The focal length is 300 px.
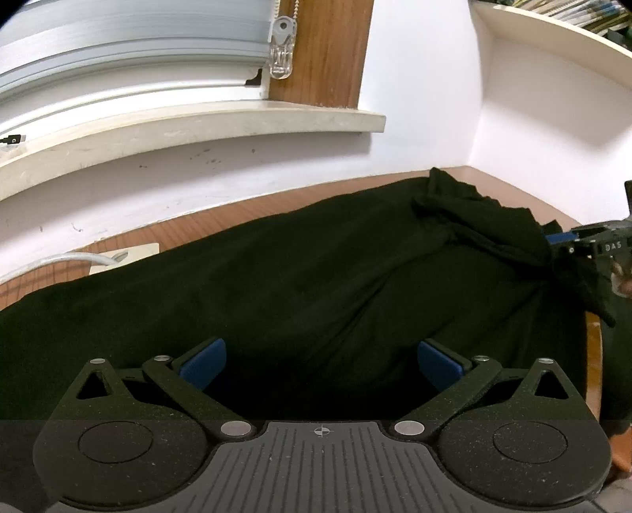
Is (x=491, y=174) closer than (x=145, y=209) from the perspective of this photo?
No

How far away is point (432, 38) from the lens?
0.399 meters

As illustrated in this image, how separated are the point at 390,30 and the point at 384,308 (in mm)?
435

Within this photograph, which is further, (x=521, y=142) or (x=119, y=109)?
(x=521, y=142)

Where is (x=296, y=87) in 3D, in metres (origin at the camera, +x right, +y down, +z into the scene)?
(-0.031, -0.237, 0.328)

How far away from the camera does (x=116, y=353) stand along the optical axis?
0.126 m

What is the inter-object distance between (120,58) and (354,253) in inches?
12.85

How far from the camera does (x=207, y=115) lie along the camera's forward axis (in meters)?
0.218

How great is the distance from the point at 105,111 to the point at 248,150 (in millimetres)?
190

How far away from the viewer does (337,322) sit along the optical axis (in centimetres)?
17.3

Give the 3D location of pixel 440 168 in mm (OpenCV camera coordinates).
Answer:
(290, -245, 639)

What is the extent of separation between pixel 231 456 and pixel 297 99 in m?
0.386

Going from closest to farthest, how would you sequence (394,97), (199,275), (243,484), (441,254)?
(243,484)
(199,275)
(441,254)
(394,97)

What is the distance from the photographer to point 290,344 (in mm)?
157

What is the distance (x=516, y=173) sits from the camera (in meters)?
0.676

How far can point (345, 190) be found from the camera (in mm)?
405

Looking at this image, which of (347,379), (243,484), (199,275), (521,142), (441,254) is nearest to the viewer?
(243,484)

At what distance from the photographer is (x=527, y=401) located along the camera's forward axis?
0.058m

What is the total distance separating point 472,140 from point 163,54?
783mm

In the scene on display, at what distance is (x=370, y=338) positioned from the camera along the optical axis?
6.50 inches

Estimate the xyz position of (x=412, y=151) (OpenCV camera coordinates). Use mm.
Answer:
(181, -233, 528)

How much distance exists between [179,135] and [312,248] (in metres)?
0.151

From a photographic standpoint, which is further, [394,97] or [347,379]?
[394,97]
